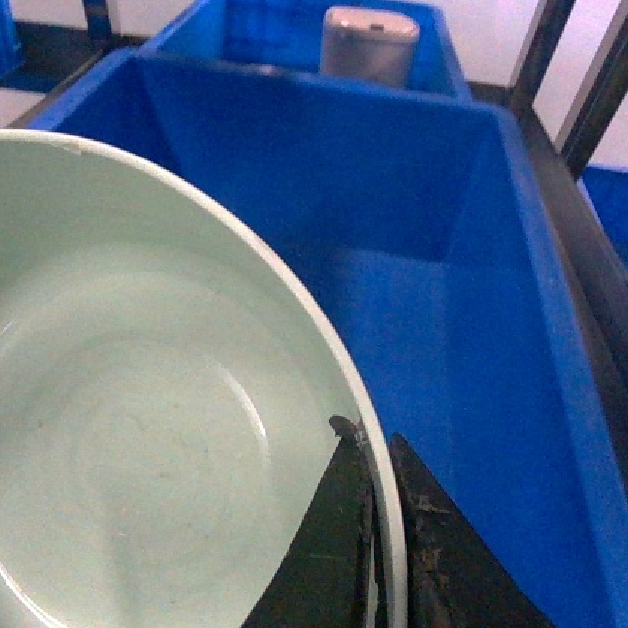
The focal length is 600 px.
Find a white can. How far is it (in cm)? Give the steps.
Pixel: (370, 45)
Opposite edges: (324, 36), (413, 53)
Size in pixels = √((413 − 324)² + (53 − 36)²) = 91 px
Physical size ≈ 12.5 cm
Distance = focal length × physical size / size in pixels = 600 × 12.5 / 91 = 82.4 cm
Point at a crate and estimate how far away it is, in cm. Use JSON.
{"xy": [456, 257], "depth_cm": 56.2}
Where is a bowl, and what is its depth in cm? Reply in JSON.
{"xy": [69, 422], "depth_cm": 12.5}
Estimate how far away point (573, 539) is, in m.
0.239
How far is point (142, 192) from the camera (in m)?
0.091
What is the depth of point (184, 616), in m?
0.119
